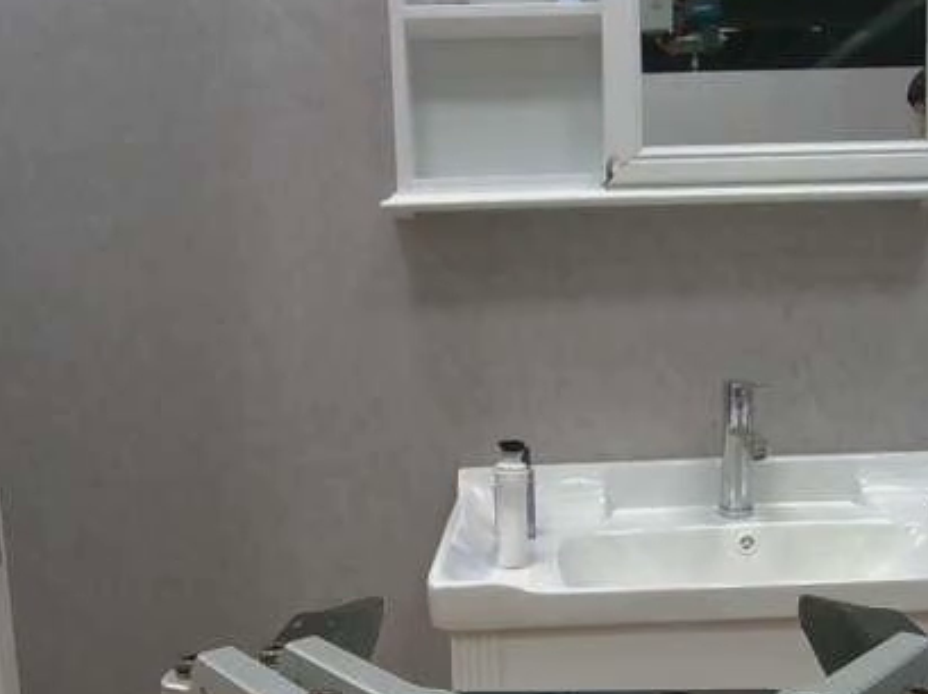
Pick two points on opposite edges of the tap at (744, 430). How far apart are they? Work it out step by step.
Real span ≈ 19.4 cm
Endpoints: (740, 518), (747, 382)
Span in pixels = √((747 − 740)² + (518 − 382)²) = 136 px
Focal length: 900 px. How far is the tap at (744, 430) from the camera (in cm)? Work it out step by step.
Depth = focal length × real span ÷ span in pixels = 900 × 19.4 ÷ 136 = 128.4 cm
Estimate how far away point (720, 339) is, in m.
1.302
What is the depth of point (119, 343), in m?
1.287
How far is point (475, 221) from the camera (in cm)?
127.2
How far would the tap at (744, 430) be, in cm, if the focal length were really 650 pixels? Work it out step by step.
Depth = focal length × real span ÷ span in pixels = 650 × 19.4 ÷ 136 = 92.7 cm
